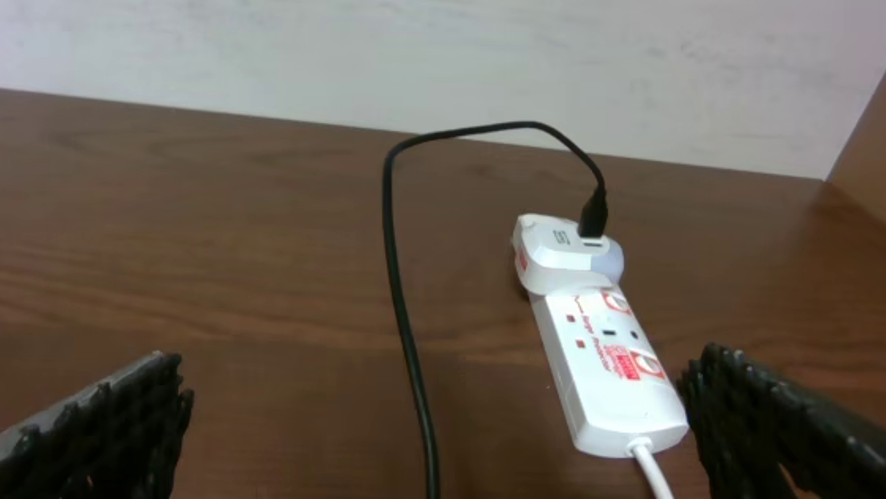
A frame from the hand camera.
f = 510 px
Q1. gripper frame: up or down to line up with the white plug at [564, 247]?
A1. down

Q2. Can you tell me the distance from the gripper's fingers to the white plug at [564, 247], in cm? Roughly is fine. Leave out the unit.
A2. 27

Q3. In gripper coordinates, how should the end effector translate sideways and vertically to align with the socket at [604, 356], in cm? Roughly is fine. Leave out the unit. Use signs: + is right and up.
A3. (10, -13)

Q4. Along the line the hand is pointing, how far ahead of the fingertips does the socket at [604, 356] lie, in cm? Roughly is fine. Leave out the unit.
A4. 17

